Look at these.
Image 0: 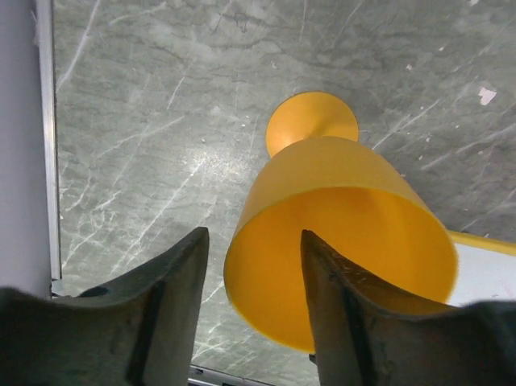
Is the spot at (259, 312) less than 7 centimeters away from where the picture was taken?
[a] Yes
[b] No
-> [b] No
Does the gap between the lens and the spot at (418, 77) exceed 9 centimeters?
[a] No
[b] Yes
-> [b] Yes
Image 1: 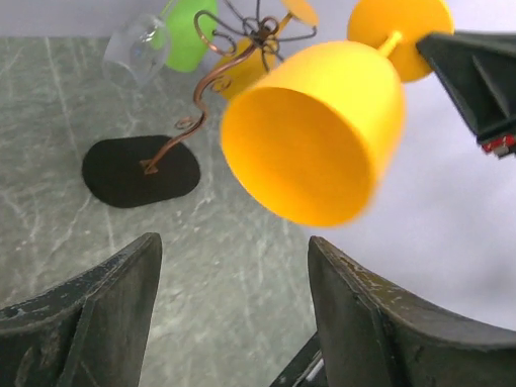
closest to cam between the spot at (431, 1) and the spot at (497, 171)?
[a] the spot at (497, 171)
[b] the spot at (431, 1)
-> [b] the spot at (431, 1)
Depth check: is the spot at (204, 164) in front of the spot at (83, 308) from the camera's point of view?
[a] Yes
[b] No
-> [b] No
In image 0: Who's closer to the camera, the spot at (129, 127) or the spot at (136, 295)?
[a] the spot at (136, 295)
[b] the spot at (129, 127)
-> [a] the spot at (136, 295)
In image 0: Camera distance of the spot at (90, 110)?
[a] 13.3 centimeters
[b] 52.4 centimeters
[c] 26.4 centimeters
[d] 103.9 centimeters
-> [c] 26.4 centimeters
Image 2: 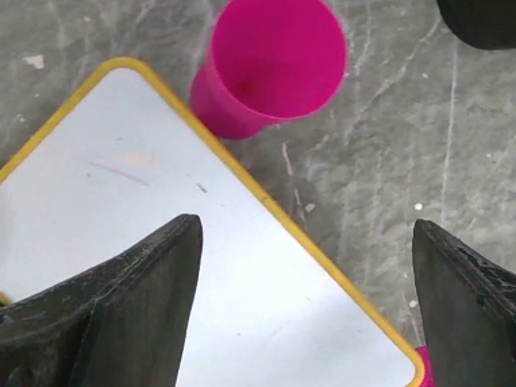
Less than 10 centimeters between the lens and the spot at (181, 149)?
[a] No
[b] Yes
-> [a] No
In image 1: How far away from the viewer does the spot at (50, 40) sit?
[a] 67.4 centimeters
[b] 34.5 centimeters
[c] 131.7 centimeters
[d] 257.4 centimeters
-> [a] 67.4 centimeters
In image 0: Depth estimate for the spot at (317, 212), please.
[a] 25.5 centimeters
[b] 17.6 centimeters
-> [b] 17.6 centimeters
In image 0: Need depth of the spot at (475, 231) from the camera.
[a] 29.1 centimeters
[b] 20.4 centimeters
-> [a] 29.1 centimeters
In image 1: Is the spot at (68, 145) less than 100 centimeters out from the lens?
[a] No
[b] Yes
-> [b] Yes
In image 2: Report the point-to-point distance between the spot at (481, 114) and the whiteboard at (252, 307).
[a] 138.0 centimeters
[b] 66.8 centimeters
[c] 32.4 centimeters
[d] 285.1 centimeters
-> [c] 32.4 centimeters
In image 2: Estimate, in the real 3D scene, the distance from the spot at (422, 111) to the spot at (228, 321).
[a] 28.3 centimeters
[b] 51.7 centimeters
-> [a] 28.3 centimeters
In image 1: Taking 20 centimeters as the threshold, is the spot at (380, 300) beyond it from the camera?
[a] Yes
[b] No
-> [b] No
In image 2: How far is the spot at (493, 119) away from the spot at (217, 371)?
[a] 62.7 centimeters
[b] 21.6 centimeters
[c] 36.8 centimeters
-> [c] 36.8 centimeters
